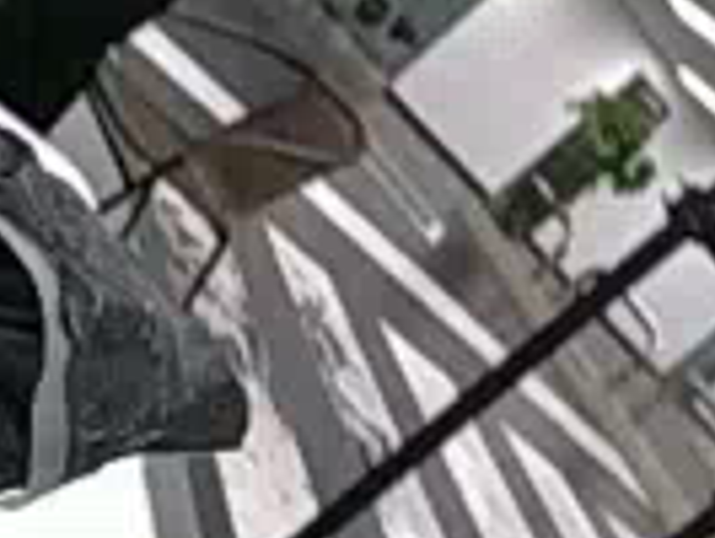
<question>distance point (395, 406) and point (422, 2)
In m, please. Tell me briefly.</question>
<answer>2.8 meters or so.</answer>
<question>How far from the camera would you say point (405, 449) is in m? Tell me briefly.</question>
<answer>Looks like 2.0 meters.</answer>
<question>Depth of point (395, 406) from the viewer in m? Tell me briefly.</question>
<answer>Roughly 4.3 meters.</answer>
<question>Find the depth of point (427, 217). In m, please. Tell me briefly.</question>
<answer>Somewhere near 6.4 meters.</answer>
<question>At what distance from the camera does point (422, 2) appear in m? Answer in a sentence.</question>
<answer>I'd say 6.3 meters.</answer>
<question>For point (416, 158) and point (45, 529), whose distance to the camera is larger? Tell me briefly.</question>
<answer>point (416, 158)</answer>
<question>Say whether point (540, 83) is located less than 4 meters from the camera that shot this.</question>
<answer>No.</answer>
